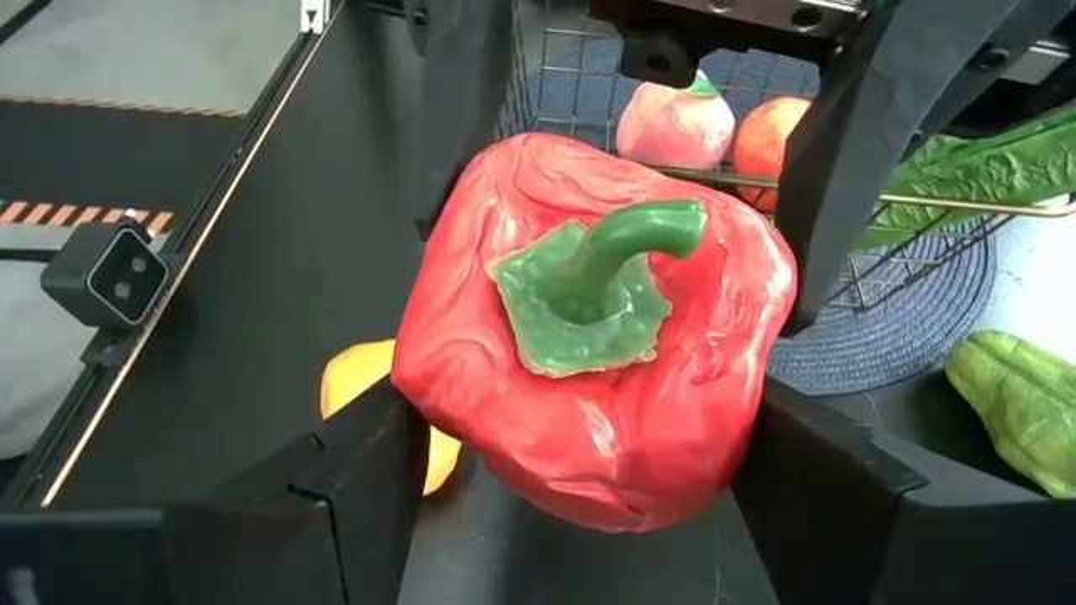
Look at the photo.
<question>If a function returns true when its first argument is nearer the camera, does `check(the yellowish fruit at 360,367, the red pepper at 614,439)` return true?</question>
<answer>no</answer>
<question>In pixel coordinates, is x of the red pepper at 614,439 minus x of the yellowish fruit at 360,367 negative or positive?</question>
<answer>positive</answer>
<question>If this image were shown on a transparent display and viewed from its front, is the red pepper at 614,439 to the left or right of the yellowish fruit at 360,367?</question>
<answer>right</answer>
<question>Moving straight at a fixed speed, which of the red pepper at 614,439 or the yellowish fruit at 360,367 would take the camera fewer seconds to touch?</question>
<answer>the red pepper</answer>
